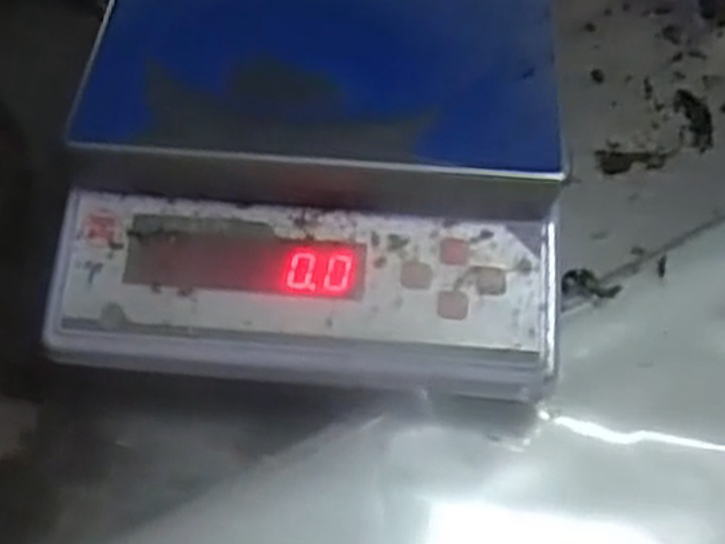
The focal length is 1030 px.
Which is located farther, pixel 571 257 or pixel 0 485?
pixel 571 257

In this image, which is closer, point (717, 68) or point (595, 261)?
point (595, 261)

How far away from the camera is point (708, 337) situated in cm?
61.5

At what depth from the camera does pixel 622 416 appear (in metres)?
0.589

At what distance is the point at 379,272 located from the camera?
56.3 centimetres

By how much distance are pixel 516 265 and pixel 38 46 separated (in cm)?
45.4

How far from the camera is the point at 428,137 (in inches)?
22.09

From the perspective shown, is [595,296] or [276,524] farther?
[595,296]

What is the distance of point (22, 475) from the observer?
1.849 ft

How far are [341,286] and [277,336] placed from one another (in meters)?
0.044

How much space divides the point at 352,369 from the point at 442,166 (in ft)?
0.393

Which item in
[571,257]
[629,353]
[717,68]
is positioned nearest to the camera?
[629,353]

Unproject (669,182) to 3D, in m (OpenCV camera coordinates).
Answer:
(0.205, -0.060, 0.702)

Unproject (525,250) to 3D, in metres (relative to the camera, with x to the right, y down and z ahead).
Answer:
(0.088, -0.012, 0.565)

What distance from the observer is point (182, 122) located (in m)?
0.576

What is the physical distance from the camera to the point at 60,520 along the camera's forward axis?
0.546m

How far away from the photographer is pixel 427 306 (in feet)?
1.823

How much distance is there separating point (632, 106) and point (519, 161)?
0.710ft

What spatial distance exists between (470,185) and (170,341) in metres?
0.185

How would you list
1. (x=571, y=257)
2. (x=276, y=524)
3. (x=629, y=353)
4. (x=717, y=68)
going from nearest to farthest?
(x=276, y=524) < (x=629, y=353) < (x=571, y=257) < (x=717, y=68)

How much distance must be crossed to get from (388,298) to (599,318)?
0.139 m

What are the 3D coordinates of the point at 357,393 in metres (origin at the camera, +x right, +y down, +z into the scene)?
(-0.003, 0.068, 0.581)

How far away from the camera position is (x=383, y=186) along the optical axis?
22.57 inches
